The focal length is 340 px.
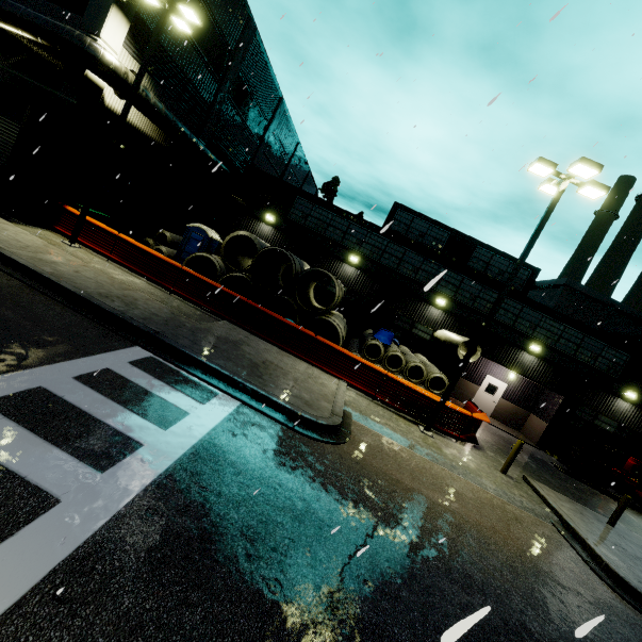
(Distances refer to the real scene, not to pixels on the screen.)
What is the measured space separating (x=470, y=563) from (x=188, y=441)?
547cm

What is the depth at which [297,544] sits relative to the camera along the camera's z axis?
470cm

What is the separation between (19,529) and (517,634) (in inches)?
261

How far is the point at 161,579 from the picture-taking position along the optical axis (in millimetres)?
3414

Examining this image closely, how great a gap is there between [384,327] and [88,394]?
17.8m

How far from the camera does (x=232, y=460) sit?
5.75 metres

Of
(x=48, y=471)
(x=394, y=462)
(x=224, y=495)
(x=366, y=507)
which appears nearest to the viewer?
(x=48, y=471)

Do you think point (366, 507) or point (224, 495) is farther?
point (366, 507)

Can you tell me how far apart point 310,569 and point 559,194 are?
42.6ft

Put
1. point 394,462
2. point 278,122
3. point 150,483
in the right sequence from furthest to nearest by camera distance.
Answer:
point 278,122 → point 394,462 → point 150,483

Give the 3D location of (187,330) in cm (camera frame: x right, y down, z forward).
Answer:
(-395, 29, 1006)

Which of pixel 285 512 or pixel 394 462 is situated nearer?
pixel 285 512

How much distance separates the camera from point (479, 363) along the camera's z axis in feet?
75.5

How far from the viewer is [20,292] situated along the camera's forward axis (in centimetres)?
783

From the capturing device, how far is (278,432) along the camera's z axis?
24.3 feet

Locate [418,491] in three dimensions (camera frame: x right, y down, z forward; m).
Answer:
(2.28, 3.97, 8.01)

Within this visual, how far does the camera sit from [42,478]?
12.5ft

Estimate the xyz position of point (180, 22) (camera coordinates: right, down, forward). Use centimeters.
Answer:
(-557, -1181, 1329)

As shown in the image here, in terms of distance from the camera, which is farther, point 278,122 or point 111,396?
point 278,122

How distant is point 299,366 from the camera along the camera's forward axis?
12.2 meters

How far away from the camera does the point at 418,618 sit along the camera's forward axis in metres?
4.53

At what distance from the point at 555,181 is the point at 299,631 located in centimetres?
1439

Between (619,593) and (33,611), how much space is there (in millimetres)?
11115
